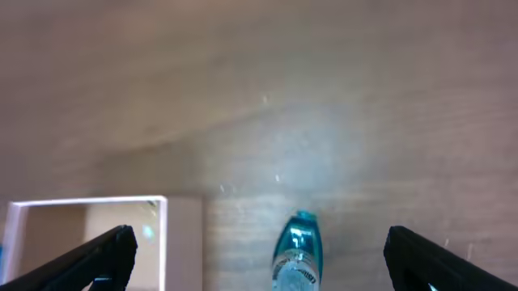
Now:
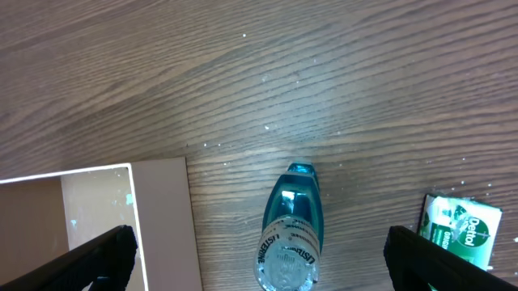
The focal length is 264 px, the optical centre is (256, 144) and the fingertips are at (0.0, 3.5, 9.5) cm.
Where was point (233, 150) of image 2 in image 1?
[247, 196]
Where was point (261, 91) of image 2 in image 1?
[275, 147]
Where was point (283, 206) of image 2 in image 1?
[292, 242]
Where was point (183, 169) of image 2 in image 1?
[200, 209]
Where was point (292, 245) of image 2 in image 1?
[299, 267]
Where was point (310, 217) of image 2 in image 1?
[312, 252]
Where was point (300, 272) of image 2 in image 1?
[304, 289]
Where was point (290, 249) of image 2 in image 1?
[298, 270]
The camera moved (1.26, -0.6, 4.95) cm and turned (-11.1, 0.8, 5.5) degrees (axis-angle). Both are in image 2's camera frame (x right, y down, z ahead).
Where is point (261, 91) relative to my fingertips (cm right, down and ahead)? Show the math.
In image 1: (275, 147)
Lens distortion: small
Corrected for the turn = (275, 147) rotated by (11.1, -0.8, -5.5) degrees = (269, 94)
Disparity in x = 269 − 261 = 8 px, too small to triangulate
Estimated depth ≈ 30.1 cm
Right of the camera = (x − centre x) × depth / focal length = (261 − 256) × 30.1 / 264 = 0.6 cm
Down from the camera = (y − centre y) × depth / focal length = (91 − 144) × 30.1 / 264 = -6.0 cm
From the fingertips = (right, down, depth) − fingertips = (0.6, -6.0, 30.1) − (0.0, 3.5, 9.5) = (0.6, -9.5, 20.6) cm
Would closing now pinch that exact spot? no
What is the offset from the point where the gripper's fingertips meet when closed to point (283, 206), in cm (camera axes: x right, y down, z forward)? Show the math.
In image 1: (292, 242)
Lens distortion: small
Corrected for the turn = (292, 242) rotated by (11.1, -0.8, -5.5) degrees = (293, 184)
Disparity in y = 184 − 206 = -22 px
Pixels from centre = 184 − 144 = 40 px
Depth = (focal length × move down − pixels from centre × move ahead) / disparity = (264 × (-0.6) − 40 × 4.95) / (-22) = (-158.4 − 198) / (-22) = -356.4 / (-22) = 16.2 cm
Right of the camera = (x − centre x) × depth / focal length = (283 − 256) × 16.2 / 264 = 1.7 cm
Down from the camera = (y − centre y) × depth / focal length = (206 − 144) × 16.2 / 264 = 3.8 cm
From the fingertips = (right, down, depth) − fingertips = (1.7, 3.8, 16.2) − (0.0, 3.5, 9.5) = (1.7, 0.3, 6.7) cm
Would closing now pinch that exact spot? no
